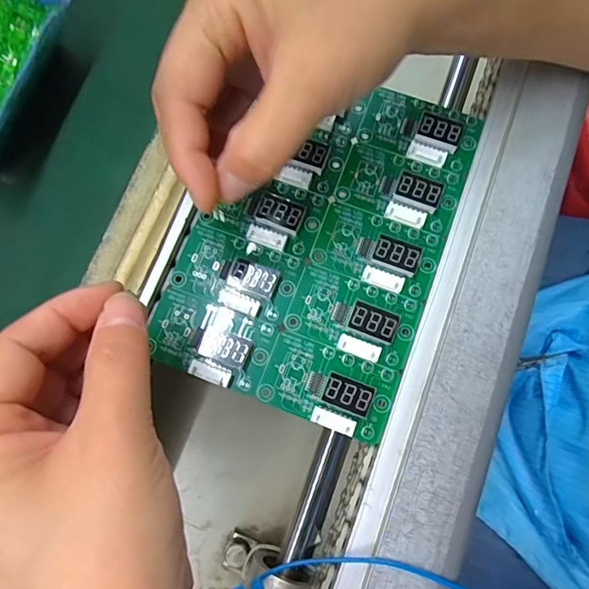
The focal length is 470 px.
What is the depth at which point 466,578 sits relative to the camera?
37.2 cm

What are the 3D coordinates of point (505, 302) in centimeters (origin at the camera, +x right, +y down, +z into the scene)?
(10.0, 0.4, 22.1)

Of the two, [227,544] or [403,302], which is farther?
[227,544]

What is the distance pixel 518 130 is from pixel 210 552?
1.029ft

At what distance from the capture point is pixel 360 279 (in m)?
0.23

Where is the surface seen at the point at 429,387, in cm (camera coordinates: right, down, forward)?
(6.2, 4.3, 21.3)

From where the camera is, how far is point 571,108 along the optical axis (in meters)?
0.24

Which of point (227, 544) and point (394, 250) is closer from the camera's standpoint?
point (394, 250)

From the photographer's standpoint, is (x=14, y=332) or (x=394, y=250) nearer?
(x=14, y=332)

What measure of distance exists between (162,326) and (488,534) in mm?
308

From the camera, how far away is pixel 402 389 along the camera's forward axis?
0.723 ft

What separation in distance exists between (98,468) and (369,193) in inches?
7.12

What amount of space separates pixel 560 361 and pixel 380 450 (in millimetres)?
208

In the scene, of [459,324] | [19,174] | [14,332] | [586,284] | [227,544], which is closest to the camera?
[14,332]

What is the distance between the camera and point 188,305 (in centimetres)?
23.3

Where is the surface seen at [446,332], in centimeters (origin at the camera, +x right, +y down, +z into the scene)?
(7.2, 1.8, 21.8)

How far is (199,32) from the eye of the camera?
157mm

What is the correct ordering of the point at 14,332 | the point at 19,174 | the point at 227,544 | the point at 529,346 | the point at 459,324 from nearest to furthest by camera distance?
1. the point at 14,332
2. the point at 459,324
3. the point at 19,174
4. the point at 227,544
5. the point at 529,346

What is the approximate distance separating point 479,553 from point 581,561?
0.08m

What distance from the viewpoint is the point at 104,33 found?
0.26m

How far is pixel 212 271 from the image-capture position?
0.24 metres

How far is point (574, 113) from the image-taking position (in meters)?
0.24

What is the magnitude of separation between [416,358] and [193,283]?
116 mm
